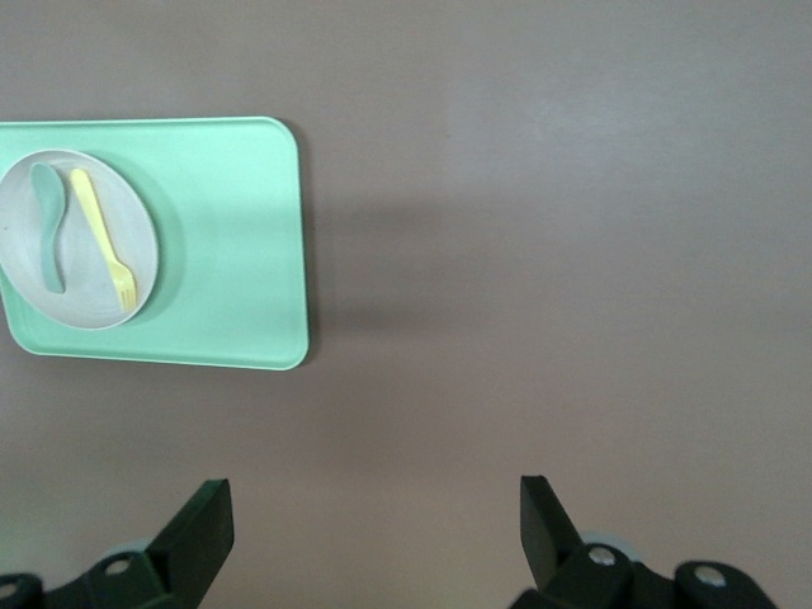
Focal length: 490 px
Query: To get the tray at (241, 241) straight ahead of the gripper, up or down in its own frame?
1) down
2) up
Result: 2
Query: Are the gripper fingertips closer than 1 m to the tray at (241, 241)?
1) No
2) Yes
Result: 2
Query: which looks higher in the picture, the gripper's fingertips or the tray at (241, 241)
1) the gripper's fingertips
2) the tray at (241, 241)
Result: 2
